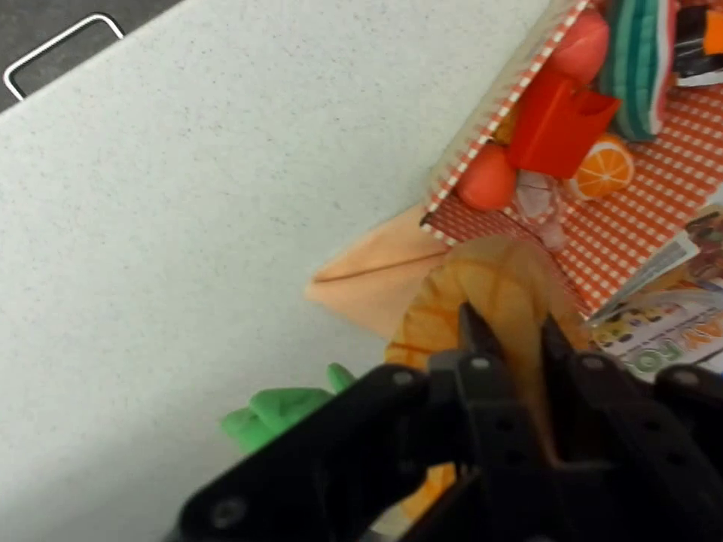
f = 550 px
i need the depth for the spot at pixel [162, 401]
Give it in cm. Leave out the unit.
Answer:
51.2
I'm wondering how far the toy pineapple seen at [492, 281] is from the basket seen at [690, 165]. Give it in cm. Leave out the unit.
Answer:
34.2
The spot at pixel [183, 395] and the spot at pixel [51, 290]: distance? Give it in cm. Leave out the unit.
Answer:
14.1
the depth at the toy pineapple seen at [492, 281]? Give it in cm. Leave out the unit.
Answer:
16.0
